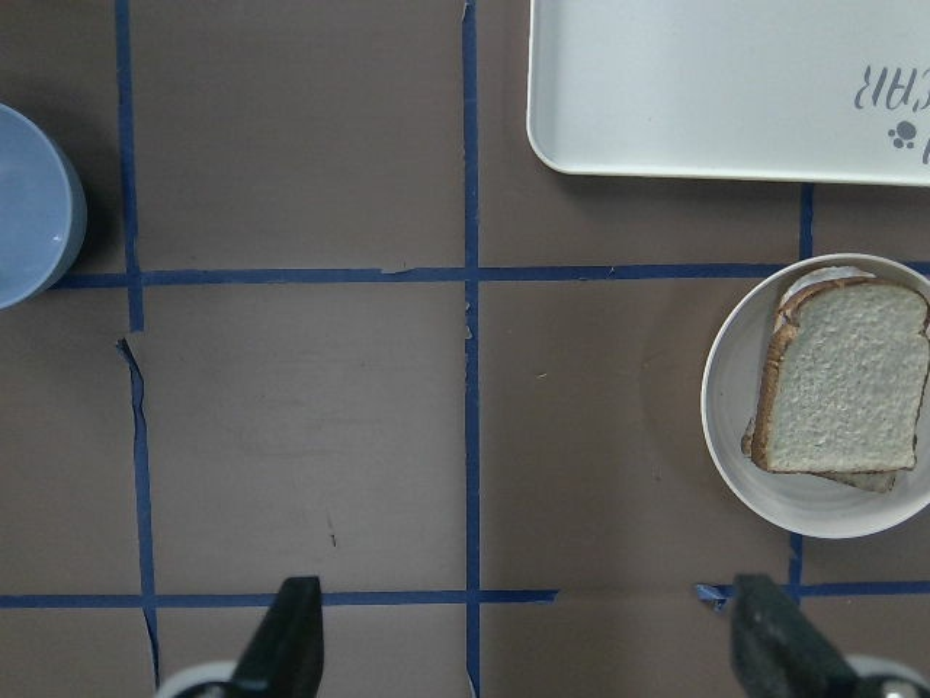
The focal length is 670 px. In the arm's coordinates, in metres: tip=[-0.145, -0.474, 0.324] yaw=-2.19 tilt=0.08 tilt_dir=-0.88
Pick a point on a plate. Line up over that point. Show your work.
Plate: at (808, 505)
Where the gripper would land: (480, 415)
Gap right in the image ≈ 0.236 m
Gap up in the image ≈ -0.070 m
Image right, in the arm's axes = (cos(yaw), sin(yaw)) = (cos(-2.19), sin(-2.19)) = (-0.580, -0.814)
Image up, in the arm's axes = (-sin(yaw), cos(yaw)) = (0.814, -0.580)
Move = gap right × image right + gap up × image up = 0.236 × (-0.580, -0.814) + (-0.070) × (0.814, -0.580) = (-0.194, -0.152) m
Goal = tip + move = (-0.145, -0.474) + (-0.194, -0.152) = (-0.339, -0.626) m
Length of the move = √((-0.194)² + (-0.152)²) = 0.246 m
Already lined up (within 0.02 m)? 0.246 ≥ 0.02, so no
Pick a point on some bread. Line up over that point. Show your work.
Bread: at (847, 359)
Where the gripper would land: (480, 415)
Gap right in the image ≈ 0.241 m
Gap up in the image ≈ 0.037 m
Image right, in the arm's axes = (cos(yaw), sin(yaw)) = (cos(-2.19), sin(-2.19)) = (-0.580, -0.814)
Image up, in the arm's axes = (-sin(yaw), cos(yaw)) = (0.814, -0.580)
Move = gap right × image right + gap up × image up = 0.241 × (-0.580, -0.814) + 0.037 × (0.814, -0.580) = (-0.110, -0.218) m
Goal = tip + move = (-0.145, -0.474) + (-0.110, -0.218) = (-0.255, -0.692) m
Length of the move = √((-0.110)² + (-0.218)²) = 0.244 m
Already lined up (within 0.02 m)? 0.244 ≥ 0.02, so no
